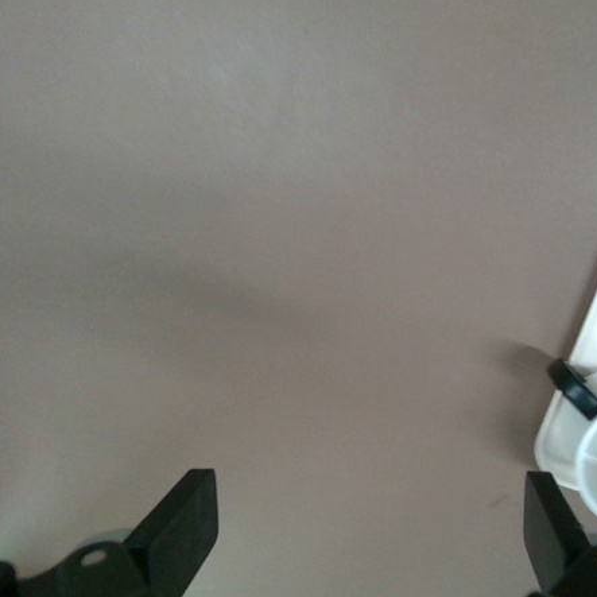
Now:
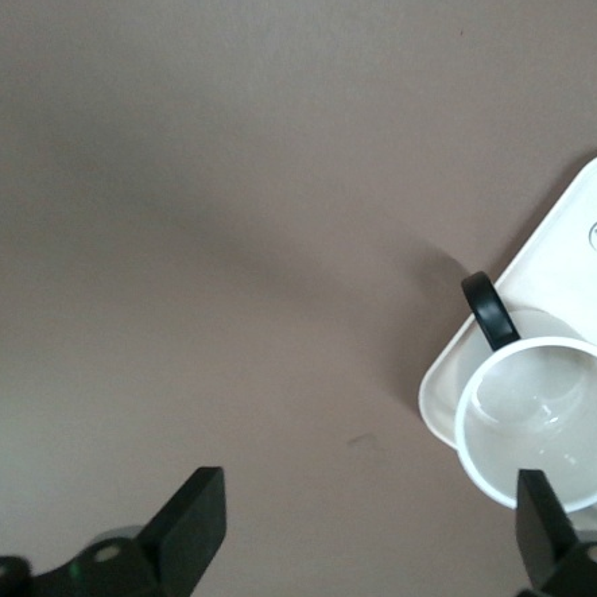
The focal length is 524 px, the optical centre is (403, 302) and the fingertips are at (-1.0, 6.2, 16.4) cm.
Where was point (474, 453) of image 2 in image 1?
[593, 491]
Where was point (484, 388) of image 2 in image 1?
[591, 442]
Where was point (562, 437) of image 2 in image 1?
out of view
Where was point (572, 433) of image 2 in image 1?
out of view
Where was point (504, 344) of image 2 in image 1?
[595, 414]
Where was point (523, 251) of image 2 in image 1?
[585, 327]
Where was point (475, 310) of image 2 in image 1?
[565, 394]
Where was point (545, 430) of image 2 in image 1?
out of view
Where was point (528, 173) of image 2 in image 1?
[570, 268]
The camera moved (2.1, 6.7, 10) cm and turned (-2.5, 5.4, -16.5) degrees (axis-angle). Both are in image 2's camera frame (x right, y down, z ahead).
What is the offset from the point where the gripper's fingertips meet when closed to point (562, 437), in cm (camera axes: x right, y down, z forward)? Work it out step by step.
In image 1: out of view, so can't triangulate
Depth ≈ 32.2 cm
Right of the camera = (x - centre x) × depth / focal length = (562 - 403) × 32.2 / 524 = 9.8 cm
Down from the camera = (y - centre y) × depth / focal length = (437 - 302) × 32.2 / 524 = 8.3 cm
From the fingertips = (right, down, depth) - fingertips = (9.8, 8.3, 32.2) - (-1.0, 6.2, 16.4) = (10.8, 2.1, 15.8) cm
If I closed now, would that point be between the fingertips? no
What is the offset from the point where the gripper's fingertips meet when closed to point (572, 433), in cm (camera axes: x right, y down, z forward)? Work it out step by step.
In image 1: out of view, so can't triangulate
Depth ≈ 31.7 cm
Right of the camera = (x - centre x) × depth / focal length = (572 - 403) × 31.7 / 524 = 10.2 cm
Down from the camera = (y - centre y) × depth / focal length = (433 - 302) × 31.7 / 524 = 7.9 cm
From the fingertips = (right, down, depth) - fingertips = (10.2, 7.9, 31.7) - (-1.0, 6.2, 16.4) = (11.2, 1.7, 15.3) cm
If I closed now, would that point be between the fingertips? no
